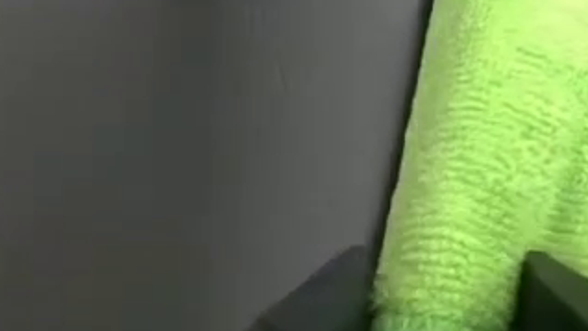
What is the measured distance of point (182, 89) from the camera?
0.15 metres

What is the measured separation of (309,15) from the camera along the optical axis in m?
0.16

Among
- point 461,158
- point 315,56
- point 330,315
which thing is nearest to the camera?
point 330,315

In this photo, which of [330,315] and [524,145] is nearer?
[330,315]

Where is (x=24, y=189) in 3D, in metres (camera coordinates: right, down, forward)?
(-0.054, 0.005, 0.131)

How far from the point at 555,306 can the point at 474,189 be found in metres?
0.03

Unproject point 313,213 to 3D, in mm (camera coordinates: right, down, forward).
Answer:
(5, 10, 131)

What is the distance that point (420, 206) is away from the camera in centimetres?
10.5

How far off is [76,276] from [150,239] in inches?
0.58

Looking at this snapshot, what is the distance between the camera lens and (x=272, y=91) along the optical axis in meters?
0.15

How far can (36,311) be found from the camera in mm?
119

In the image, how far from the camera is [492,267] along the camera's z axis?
0.322 feet

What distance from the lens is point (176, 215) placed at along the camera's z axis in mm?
130

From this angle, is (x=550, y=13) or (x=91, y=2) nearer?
(x=550, y=13)

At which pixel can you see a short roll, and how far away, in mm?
[490,145], 106 mm

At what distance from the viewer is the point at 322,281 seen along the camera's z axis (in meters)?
0.09

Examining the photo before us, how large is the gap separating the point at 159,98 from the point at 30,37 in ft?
0.11

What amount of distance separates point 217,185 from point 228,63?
3.4cm
